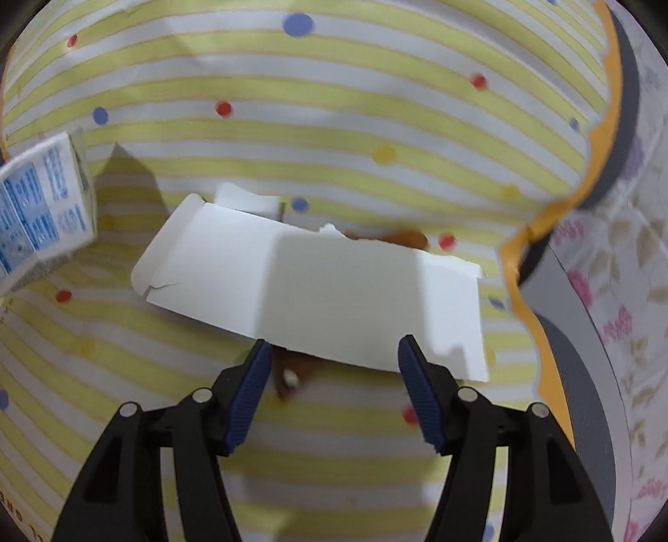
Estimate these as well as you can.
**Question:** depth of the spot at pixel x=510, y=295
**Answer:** about 19.4 cm

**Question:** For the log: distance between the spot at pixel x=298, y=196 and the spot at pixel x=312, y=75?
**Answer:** about 8.3 cm

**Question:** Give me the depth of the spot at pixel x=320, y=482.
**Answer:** about 8.7 cm

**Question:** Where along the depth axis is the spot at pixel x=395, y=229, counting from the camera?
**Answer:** about 19.3 cm

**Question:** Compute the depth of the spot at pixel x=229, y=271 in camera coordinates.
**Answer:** about 13.9 cm

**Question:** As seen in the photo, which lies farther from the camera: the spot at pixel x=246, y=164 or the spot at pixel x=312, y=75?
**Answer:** the spot at pixel x=246, y=164

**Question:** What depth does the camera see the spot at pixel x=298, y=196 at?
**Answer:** about 17.5 cm

